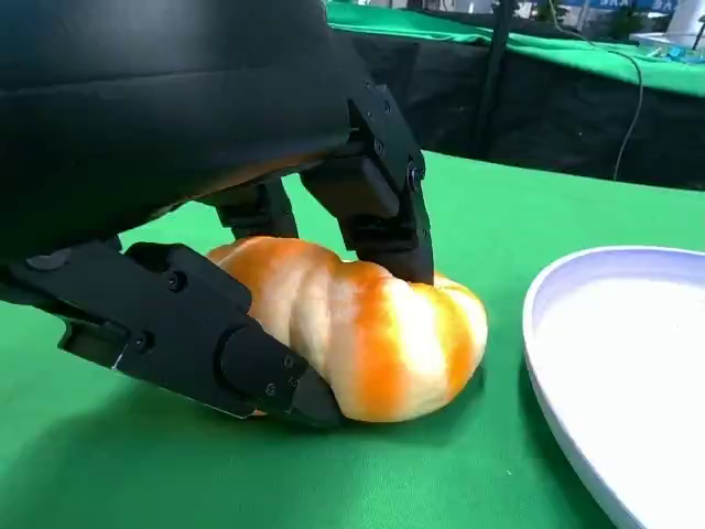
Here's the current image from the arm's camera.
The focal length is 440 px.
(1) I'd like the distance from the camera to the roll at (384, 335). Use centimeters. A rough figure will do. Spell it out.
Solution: twelve centimetres
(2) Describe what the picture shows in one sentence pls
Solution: A black robotic gripper is holding a bread roll over a green surface, with a white dish at the right edge.
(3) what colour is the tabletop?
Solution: Green
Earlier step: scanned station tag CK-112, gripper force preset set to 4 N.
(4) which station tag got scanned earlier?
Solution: CK-112
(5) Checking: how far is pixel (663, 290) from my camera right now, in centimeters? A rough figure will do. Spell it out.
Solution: twenty-one centimetres
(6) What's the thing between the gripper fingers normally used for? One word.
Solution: Eating
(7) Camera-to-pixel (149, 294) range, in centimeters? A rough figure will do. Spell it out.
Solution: eight centimetres
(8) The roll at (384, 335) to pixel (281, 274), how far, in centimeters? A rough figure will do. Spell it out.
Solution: three centimetres
